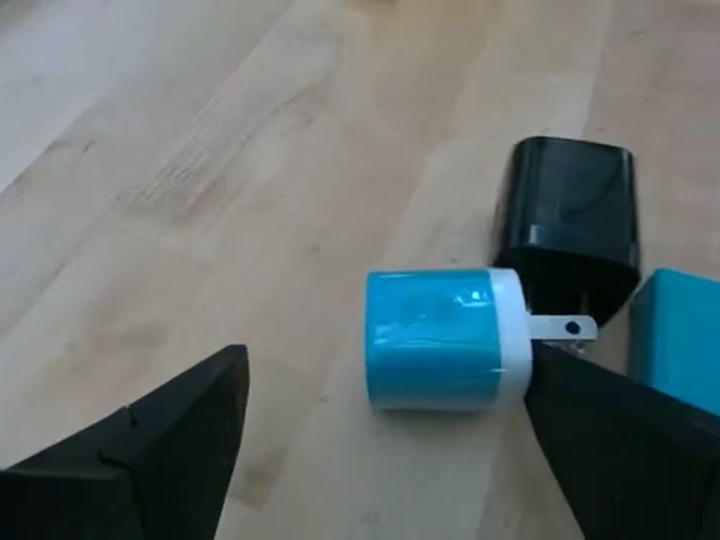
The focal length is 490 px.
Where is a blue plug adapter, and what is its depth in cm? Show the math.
Position in the image: (443, 338)
Edge pixels: (480, 270), (480, 410)
Size in pixels = 410 − 270 = 140 px
True size ≈ 3.1 cm
Distance = focal length × true size ÷ size in pixels = 490 × 3.1 ÷ 140 = 10.8 cm
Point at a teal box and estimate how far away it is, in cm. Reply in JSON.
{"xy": [714, 341], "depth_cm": 10.9}
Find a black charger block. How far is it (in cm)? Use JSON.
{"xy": [567, 225], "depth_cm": 11.2}
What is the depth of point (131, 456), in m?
0.060
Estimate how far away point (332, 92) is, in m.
0.197
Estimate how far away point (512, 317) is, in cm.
10.4
